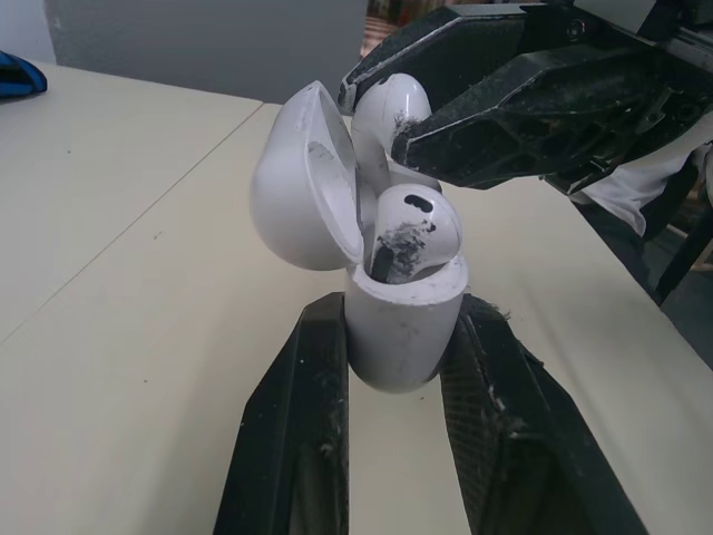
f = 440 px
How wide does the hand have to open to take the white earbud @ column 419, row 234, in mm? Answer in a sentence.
The span of the white earbud @ column 419, row 234 from edge to edge is 13 millimetres.
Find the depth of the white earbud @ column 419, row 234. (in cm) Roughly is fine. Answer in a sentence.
The white earbud @ column 419, row 234 appears at a camera distance of 7 centimetres.
